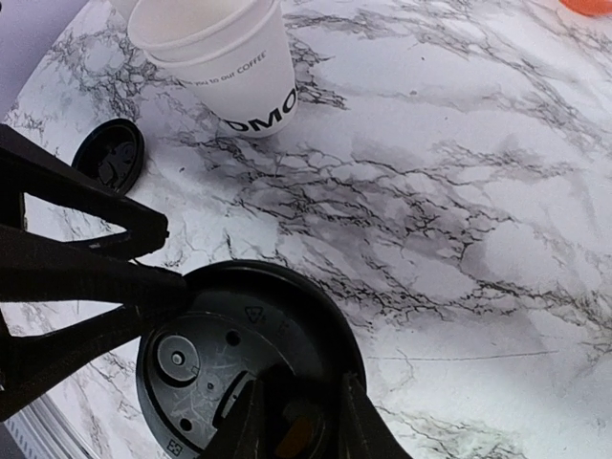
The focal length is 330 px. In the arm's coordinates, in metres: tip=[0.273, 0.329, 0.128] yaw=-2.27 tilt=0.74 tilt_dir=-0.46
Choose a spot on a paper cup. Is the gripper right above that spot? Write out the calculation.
Paper cup: pixel (170, 31)
Spot straight below the gripper: (301, 393)
Offset right in the picture: about -0.064 m
Offset up in the picture: about 0.157 m
Picture right, in the arm's axes = (cos(yaw), sin(yaw)) = (cos(-2.27), sin(-2.27)) = (-0.644, -0.765)
Picture up, in the arm's axes = (-sin(yaw), cos(yaw)) = (0.765, -0.644)
Move = offset right * picture right + offset up * picture up = -0.064 * (-0.644, -0.765) + 0.157 * (0.765, -0.644) = (0.161, -0.052) m
Goal = tip + move = (0.273, 0.329) + (0.161, -0.052) = (0.434, 0.277) m
Length of the move = sqrt(0.161^2 + (-0.052)^2) = 0.169 m
Lined up (within 0.02 m)? 0.169 >= 0.02, so no
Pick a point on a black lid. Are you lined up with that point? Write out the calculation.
Black lid: pixel (109, 157)
Spot straight below the gripper: (301, 393)
Offset right in the picture: about -0.217 m
Offset up in the picture: about 0.169 m
Picture right, in the arm's axes = (cos(yaw), sin(yaw)) = (cos(-2.27), sin(-2.27)) = (-0.644, -0.765)
Picture up, in the arm's axes = (-sin(yaw), cos(yaw)) = (0.765, -0.644)
Move = offset right * picture right + offset up * picture up = -0.217 * (-0.644, -0.765) + 0.169 * (0.765, -0.644) = (0.269, 0.057) m
Goal = tip + move = (0.273, 0.329) + (0.269, 0.057) = (0.542, 0.386) m
Length of the move = sqrt(0.269^2 + 0.057^2) = 0.275 m
Lined up (within 0.02 m)? 0.275 >= 0.02, so no
